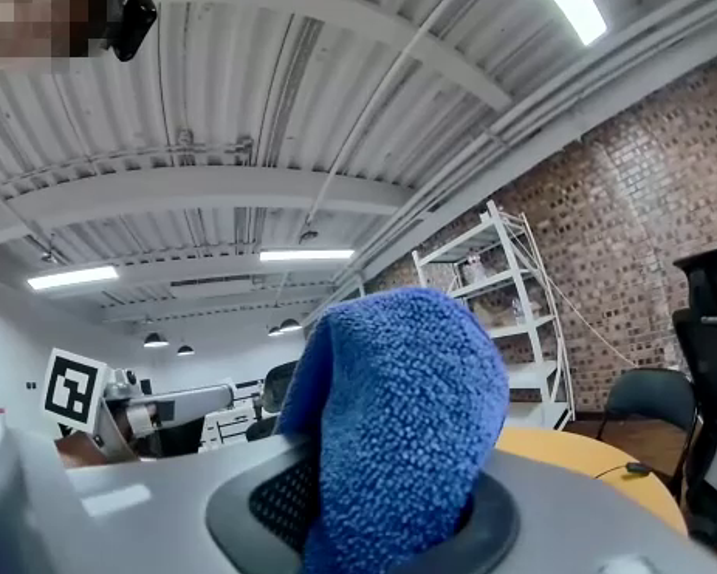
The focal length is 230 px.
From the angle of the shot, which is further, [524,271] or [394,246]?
[394,246]

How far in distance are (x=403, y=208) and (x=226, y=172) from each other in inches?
73.96

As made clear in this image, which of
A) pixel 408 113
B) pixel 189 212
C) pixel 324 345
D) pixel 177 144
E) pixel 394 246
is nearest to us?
pixel 324 345

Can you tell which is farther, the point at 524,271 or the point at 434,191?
the point at 434,191

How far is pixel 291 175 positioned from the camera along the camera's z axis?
217.0 centimetres

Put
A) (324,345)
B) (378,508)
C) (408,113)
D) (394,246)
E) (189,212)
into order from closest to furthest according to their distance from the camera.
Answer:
(378,508), (324,345), (408,113), (189,212), (394,246)

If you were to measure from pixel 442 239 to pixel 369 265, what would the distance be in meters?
1.793

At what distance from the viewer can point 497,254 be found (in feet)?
7.365

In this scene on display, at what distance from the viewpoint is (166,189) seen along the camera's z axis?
1601mm

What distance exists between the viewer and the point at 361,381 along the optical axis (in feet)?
0.227

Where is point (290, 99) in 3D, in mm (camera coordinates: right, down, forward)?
(-509, -1395, 1489)

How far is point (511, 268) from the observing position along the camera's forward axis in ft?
5.010

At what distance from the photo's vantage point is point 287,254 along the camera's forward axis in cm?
270.6

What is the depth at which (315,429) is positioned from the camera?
82 millimetres

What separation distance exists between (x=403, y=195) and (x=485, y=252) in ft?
4.007

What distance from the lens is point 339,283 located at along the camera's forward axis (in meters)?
5.324

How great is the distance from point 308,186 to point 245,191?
0.609 m

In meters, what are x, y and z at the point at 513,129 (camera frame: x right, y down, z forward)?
(1.268, -1.360, 1.566)

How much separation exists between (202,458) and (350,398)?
5.3 cm

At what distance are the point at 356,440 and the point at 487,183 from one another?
281.7 cm

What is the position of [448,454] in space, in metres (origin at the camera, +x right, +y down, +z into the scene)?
(0.025, 0.047, 0.054)

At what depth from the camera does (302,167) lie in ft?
7.350
